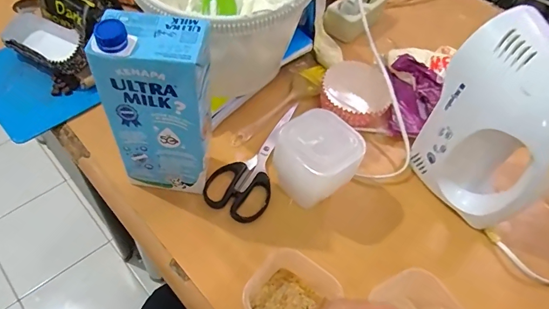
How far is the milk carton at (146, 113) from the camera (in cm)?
39.1
